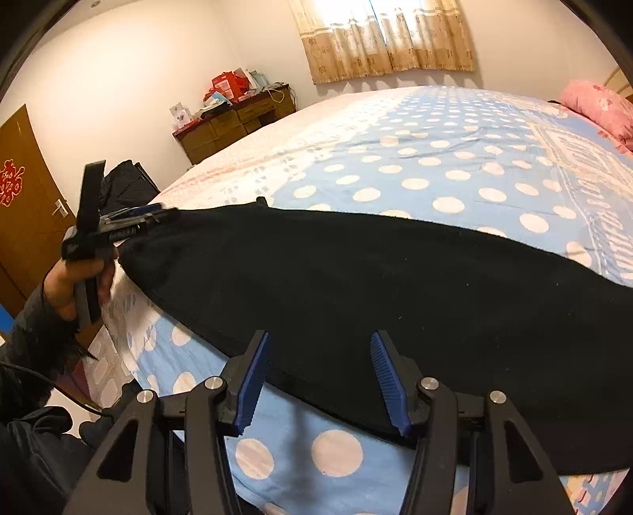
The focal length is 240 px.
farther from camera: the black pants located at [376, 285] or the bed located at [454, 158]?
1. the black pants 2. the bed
2. the bed
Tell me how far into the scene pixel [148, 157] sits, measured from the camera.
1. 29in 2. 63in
2. 63in
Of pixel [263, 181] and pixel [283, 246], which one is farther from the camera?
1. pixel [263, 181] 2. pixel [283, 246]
1. pixel [263, 181]
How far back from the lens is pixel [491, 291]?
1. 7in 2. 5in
2. 5in
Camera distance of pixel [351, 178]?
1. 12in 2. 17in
1. 12in
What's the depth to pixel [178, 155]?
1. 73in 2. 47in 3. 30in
1. 73in
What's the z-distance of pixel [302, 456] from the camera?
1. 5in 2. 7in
1. 5in
